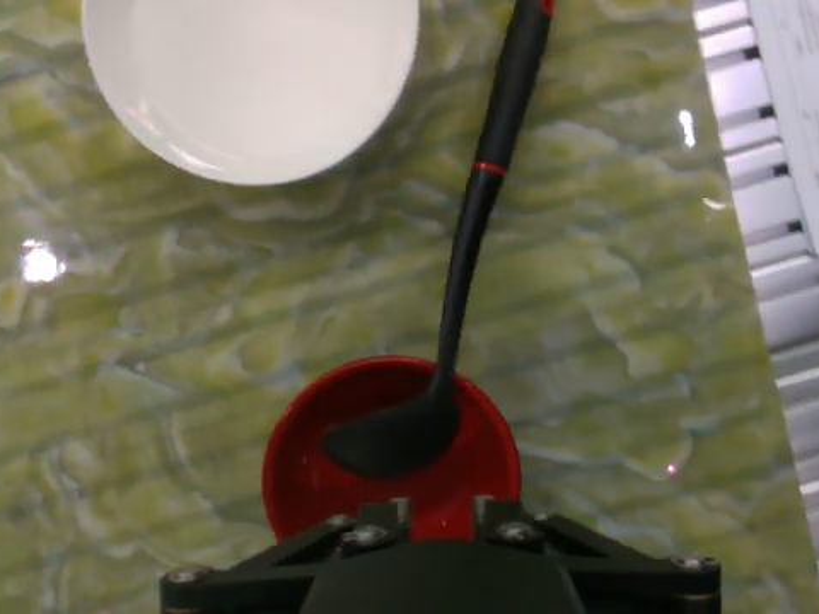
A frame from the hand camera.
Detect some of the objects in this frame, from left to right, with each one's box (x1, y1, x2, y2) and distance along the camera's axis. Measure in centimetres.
white bowl: [82, 0, 420, 184], 47.9 cm
red bowl: [263, 356, 520, 541], 51.8 cm
black ladle: [322, 0, 555, 479], 50.4 cm

